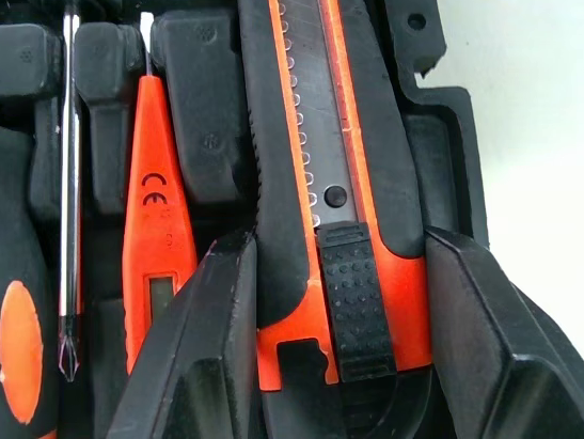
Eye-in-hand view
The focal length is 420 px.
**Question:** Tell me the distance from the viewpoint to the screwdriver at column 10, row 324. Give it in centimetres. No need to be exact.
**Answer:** 9 cm

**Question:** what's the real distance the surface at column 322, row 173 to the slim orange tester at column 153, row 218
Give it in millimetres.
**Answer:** 41 mm

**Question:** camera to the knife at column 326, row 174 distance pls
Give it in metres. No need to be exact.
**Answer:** 0.10 m

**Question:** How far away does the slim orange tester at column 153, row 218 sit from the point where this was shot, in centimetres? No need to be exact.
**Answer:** 10 cm

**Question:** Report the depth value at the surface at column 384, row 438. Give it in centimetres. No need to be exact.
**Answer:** 9 cm

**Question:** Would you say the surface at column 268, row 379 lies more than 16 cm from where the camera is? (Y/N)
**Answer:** N

